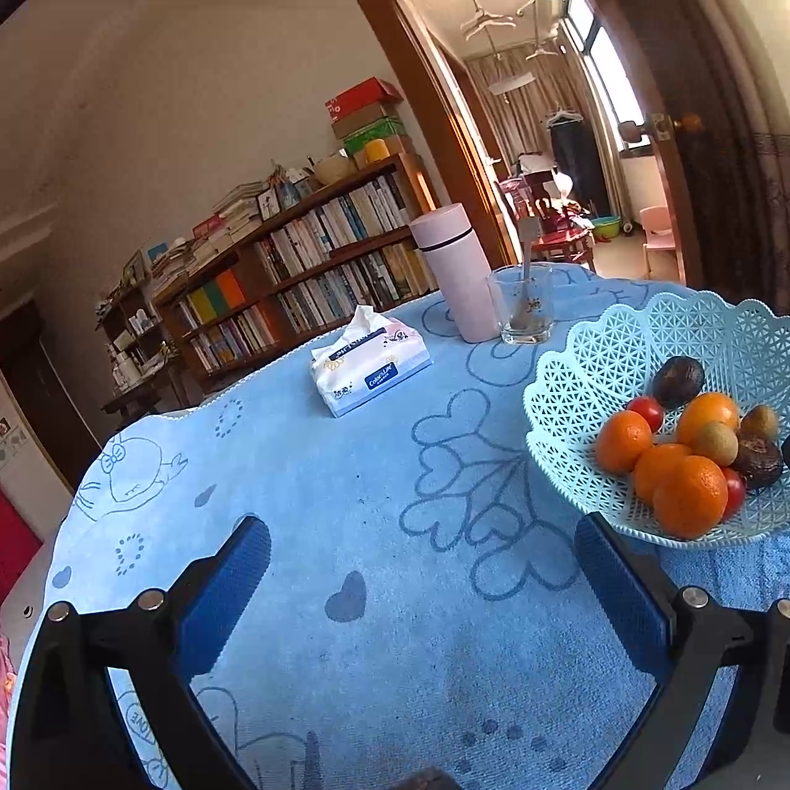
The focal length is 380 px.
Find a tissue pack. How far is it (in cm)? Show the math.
Location: (379, 351)
Opposite edges: (314, 381), (409, 326)
Apparent size = sqrt((409 - 314)^2 + (381 - 326)^2) = 110 px
True size ≈ 12.2 cm
Depth = focal length * true size / apparent size = 380 * 12.2 / 110 = 42.1 cm
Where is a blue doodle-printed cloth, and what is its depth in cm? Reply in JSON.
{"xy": [424, 619], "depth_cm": 18.9}
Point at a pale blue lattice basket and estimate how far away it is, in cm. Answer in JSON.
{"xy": [727, 331], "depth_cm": 21.7}
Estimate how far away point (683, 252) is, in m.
0.581
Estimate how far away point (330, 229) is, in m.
1.335
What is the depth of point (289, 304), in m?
1.587
